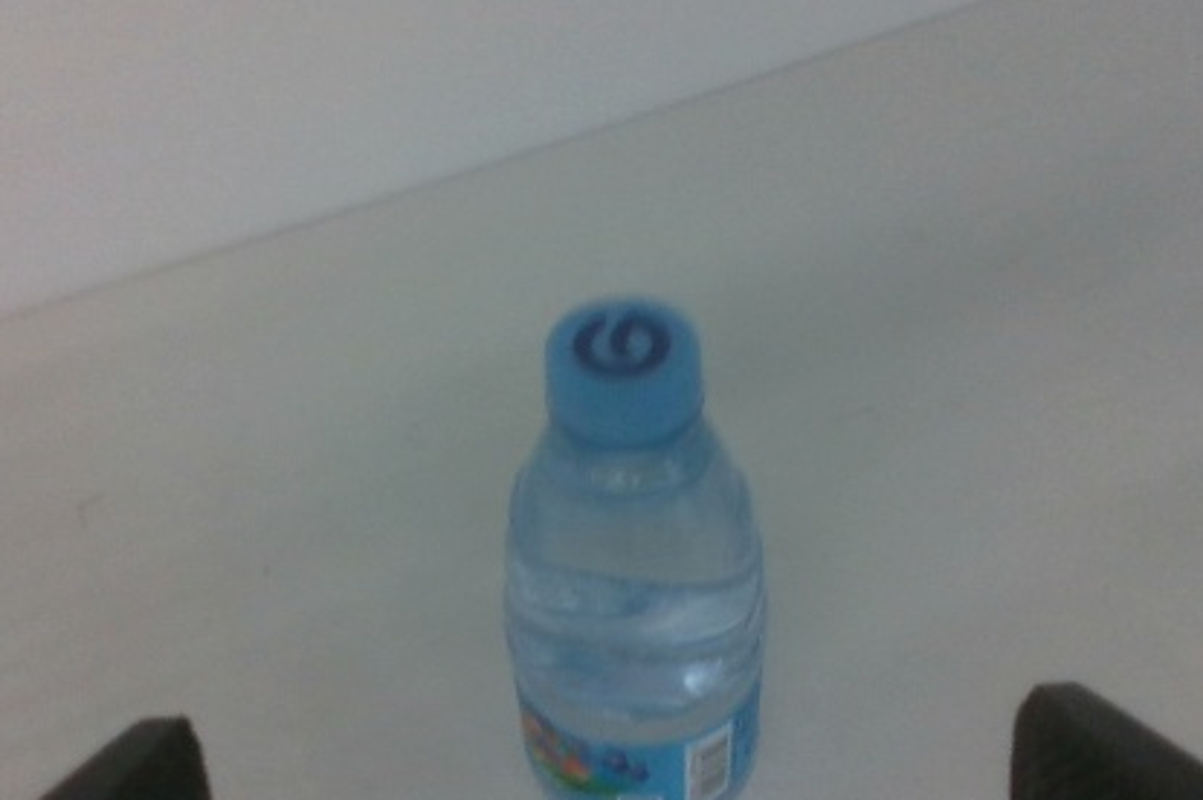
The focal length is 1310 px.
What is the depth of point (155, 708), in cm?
42.8
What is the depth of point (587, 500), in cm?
29.3
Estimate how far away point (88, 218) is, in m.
0.539
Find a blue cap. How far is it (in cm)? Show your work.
Position in the image: (621, 343)
Endpoints: (546, 373), (700, 373)
Span in pixels = 700 − 546 = 154 px
Actual span ≈ 3.3 cm
Depth = focal length × actual span ÷ span in pixels = 1310 × 3.3 ÷ 154 = 28.1 cm
